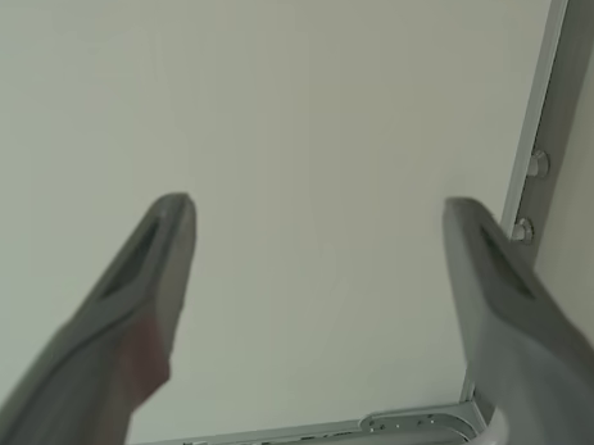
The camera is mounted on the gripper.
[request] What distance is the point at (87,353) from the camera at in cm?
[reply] 8.0
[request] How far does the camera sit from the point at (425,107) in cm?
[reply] 70.5
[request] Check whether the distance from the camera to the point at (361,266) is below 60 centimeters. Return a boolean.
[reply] False
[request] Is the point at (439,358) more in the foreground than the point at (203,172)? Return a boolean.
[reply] False
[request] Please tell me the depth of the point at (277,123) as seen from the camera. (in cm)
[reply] 68.9
